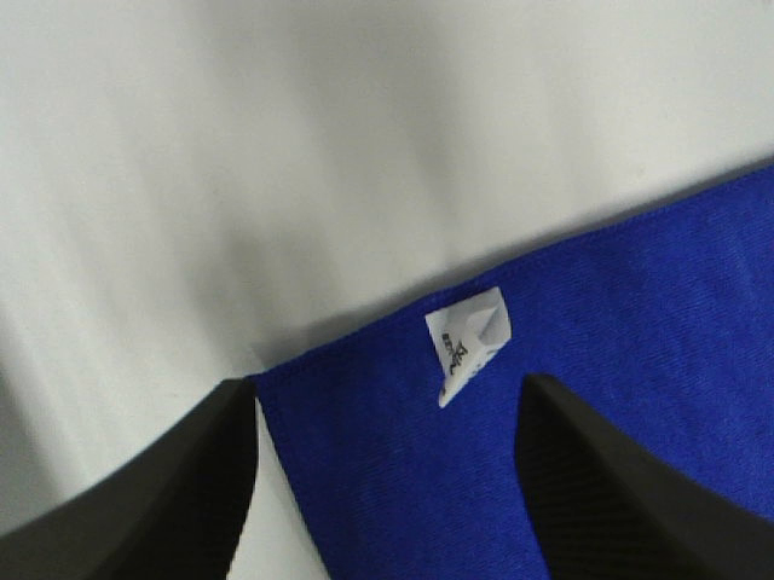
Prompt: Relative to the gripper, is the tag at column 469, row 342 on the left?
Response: no

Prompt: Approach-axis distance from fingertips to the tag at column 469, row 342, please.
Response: 4.9 centimeters

